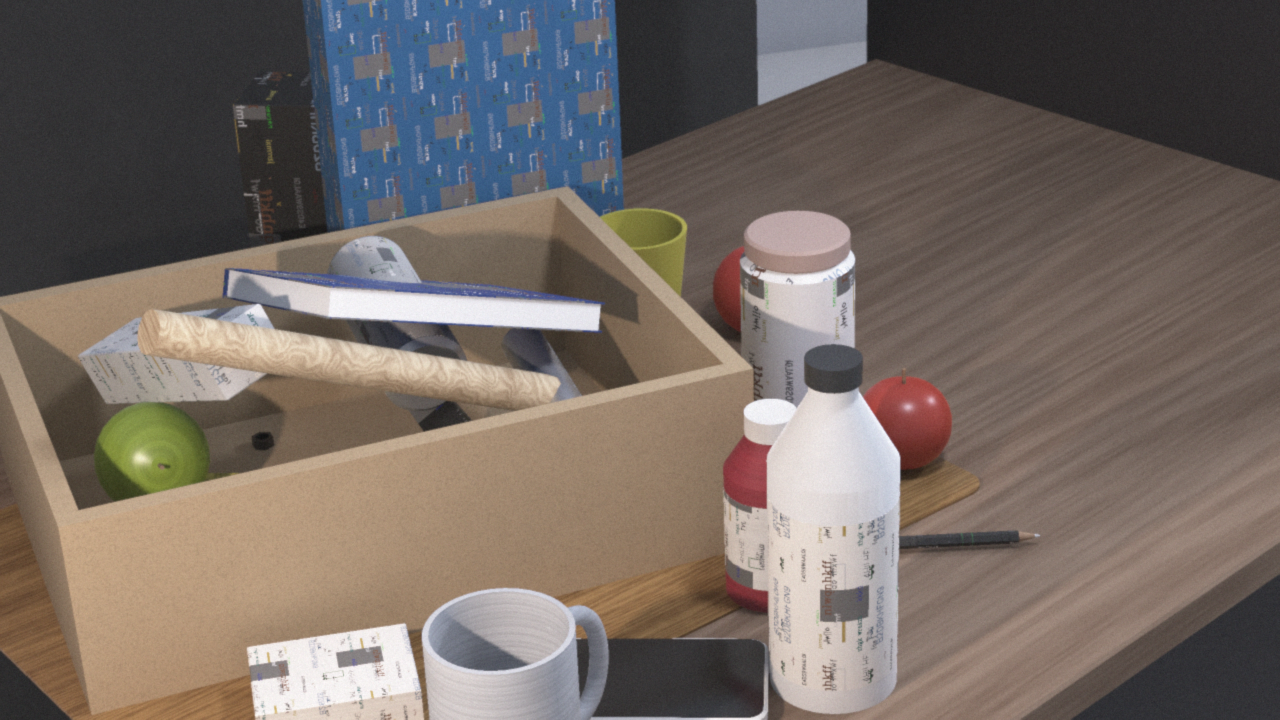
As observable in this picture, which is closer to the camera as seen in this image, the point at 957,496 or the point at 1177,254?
the point at 957,496

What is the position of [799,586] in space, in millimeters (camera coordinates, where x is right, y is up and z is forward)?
(84, -119, 1231)

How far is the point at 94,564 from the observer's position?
4.081 feet

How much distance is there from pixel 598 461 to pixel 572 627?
20.4 centimetres

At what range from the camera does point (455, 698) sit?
1131 mm

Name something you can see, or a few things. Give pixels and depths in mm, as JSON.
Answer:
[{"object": "jar", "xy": [794, 297], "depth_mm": 1465}, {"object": "mug", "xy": [508, 644], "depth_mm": 1197}]

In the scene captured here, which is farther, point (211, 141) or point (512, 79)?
point (211, 141)

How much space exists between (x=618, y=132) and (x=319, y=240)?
0.222 meters

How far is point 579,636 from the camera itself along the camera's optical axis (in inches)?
52.44

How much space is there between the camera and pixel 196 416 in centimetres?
155.4

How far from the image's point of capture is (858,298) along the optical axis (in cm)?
171.0

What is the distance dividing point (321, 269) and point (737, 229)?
0.404m

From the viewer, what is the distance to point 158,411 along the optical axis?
1386 mm

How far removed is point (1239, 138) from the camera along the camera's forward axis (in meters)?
1.885

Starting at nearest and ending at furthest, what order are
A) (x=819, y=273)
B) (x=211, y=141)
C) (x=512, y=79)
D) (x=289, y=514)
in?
(x=289, y=514) < (x=819, y=273) < (x=512, y=79) < (x=211, y=141)

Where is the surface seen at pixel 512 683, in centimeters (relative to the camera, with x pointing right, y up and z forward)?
(-6.1, -15.4, 112.1)

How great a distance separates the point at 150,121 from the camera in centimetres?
183.3

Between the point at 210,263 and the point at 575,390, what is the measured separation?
0.874ft
